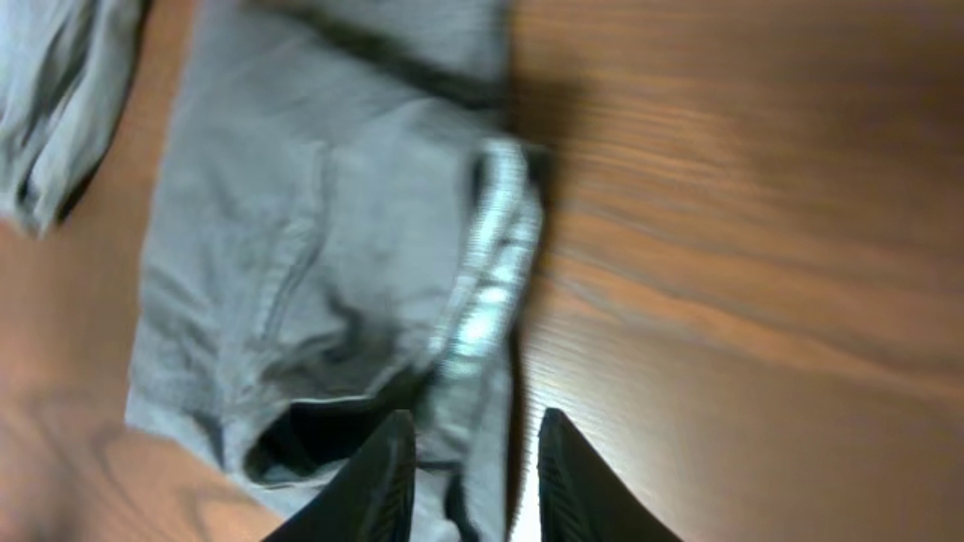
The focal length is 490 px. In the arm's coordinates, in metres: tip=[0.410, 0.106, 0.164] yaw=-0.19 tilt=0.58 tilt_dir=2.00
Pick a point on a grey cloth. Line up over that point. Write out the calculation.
Grey cloth: at (347, 219)
Where the gripper would land: (595, 345)
Error right in the picture ≈ -0.122 m
Error up in the picture ≈ 0.065 m
Picture right, in the arm's axes = (cos(yaw), sin(yaw)) = (cos(-0.19), sin(-0.19)) = (0.982, -0.189)
Picture up, in the arm's axes = (-sin(yaw), cos(yaw)) = (0.189, 0.982)
Move = error right · picture right + error up · picture up = -0.122 · (0.982, -0.189) + 0.065 · (0.189, 0.982) = (-0.108, 0.087) m
Goal = tip + move = (0.410, 0.106) + (-0.108, 0.087) = (0.302, 0.193) m
Length of the move = √((-0.108)² + 0.087²) = 0.139 m
Already lined up (within 0.02 m)? 0.139 ≥ 0.02, so no
